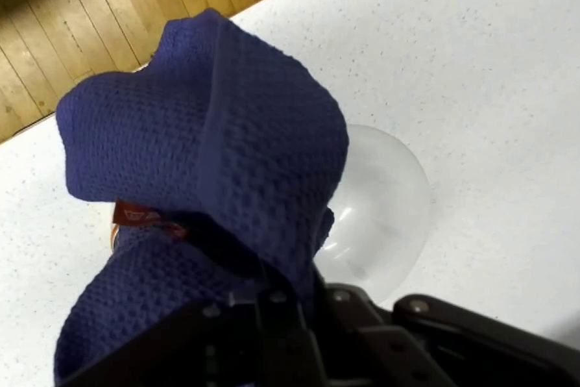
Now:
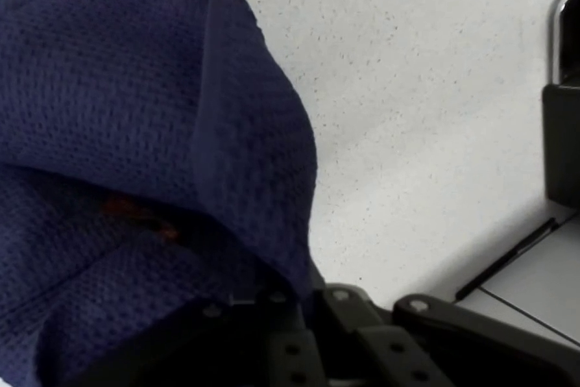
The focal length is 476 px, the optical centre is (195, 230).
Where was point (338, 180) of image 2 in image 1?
[472, 241]
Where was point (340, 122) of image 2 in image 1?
[474, 197]
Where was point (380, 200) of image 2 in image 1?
[509, 260]
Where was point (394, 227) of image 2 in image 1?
[523, 283]
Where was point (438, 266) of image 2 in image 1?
[567, 322]
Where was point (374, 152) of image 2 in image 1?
[504, 220]
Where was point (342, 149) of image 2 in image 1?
[476, 218]
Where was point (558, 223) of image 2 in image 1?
out of view
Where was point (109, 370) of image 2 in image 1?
on the gripper
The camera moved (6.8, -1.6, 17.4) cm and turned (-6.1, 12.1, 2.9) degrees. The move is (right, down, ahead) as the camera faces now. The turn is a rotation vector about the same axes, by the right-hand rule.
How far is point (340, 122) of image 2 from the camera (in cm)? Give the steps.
In image 1: (474, 197)
Lens distortion: small
With the camera's turn undone = (474, 197) rotated by (6.1, -12.1, -2.9) degrees = (352, 140)
Shift in y = 140 − 122 = 18 px
Pixels from centre = 140 − 230 = -90 px
Depth = (focal length × move down − pixels from centre × move ahead) ÷ shift = (476 × (-1.6) − (-90) × 17.4) ÷ 18 = (-761.6 − (-1566)) ÷ 18 = 804.4 ÷ 18 = 44.7 cm
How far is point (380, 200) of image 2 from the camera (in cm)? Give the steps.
In image 1: (509, 260)
Lens distortion: small
With the camera's turn undone = (509, 260) rotated by (6.1, -12.1, -2.9) degrees = (381, 197)
Shift in y = 197 − 200 = -3 px, too small to triangulate
Depth by eye ≈ 50.4 cm
